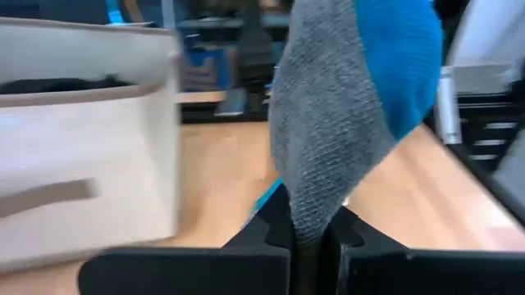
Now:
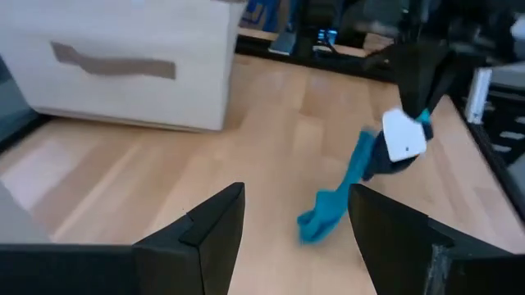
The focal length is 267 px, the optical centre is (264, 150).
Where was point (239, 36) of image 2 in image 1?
[182, 105]
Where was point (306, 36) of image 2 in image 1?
[253, 92]
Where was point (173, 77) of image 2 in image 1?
[93, 195]
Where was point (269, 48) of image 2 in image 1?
[215, 113]
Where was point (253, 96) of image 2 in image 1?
[209, 174]
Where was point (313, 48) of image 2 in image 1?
[263, 103]
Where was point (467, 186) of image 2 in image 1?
[477, 229]
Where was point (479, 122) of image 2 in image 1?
[458, 141]
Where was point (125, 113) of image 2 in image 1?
[42, 250]
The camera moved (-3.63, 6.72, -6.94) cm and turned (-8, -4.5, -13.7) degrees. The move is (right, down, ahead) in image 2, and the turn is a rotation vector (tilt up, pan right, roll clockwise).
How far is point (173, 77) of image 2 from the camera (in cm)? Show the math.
Match in image 1: (93, 195)
Lens distortion: small
Without the rotation = (93, 195) rotated by (8, 4.5, 13.7) degrees = (120, 119)
Shift in x = 120 - 173 = -53 px
Pixels from centre = 120 - 264 = -144 px
Depth = (focal length * move right - pixels from centre * move ahead) / shift = (267 * (-3.63) - (-144) * (-6.94)) / (-53) = (-969.21 - 999.36) / (-53) = -1968.57 / (-53) = 37.1 cm
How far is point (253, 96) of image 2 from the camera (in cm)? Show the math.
Match in image 1: (209, 174)
Lens distortion: small
Without the rotation = (209, 174) rotated by (8, 4.5, 13.7) degrees = (231, 126)
Shift in y = 126 - 96 = 30 px
Pixels from centre = 126 - 150 = -24 px
Depth = (focal length * move down - pixels from centre * move ahead) / shift = (267 * 6.72 - (-24) * (-6.94)) / 30 = (1794.24 - 166.56) / 30 = 1627.68 / 30 = 54.3 cm
